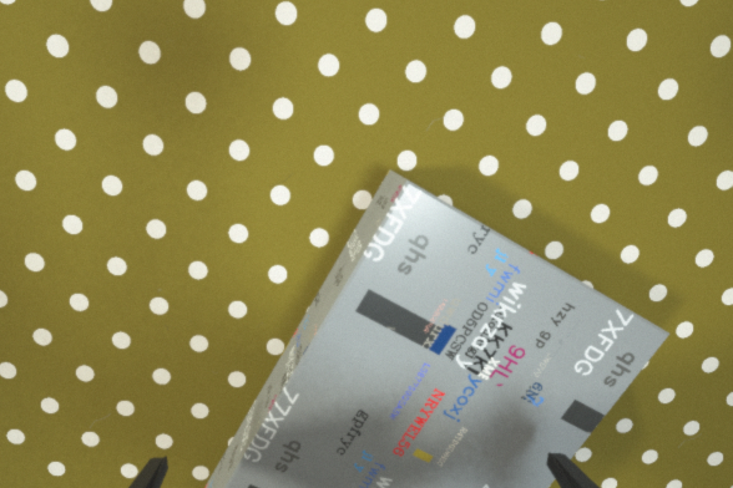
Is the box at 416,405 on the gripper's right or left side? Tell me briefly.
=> From what I can see, right.
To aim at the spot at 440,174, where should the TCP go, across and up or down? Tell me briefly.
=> Slide 29mm to the right and 71mm up.
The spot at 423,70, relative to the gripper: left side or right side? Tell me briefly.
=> For the spot at 423,70, it's right.
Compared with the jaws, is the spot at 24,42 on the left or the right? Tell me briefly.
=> Looks like left.
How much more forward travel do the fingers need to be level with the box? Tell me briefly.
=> About 13mm, forward only.
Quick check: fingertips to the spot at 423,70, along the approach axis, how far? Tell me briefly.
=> 50mm from the fingertips.
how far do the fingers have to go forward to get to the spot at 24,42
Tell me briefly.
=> 49mm from the fingertips.
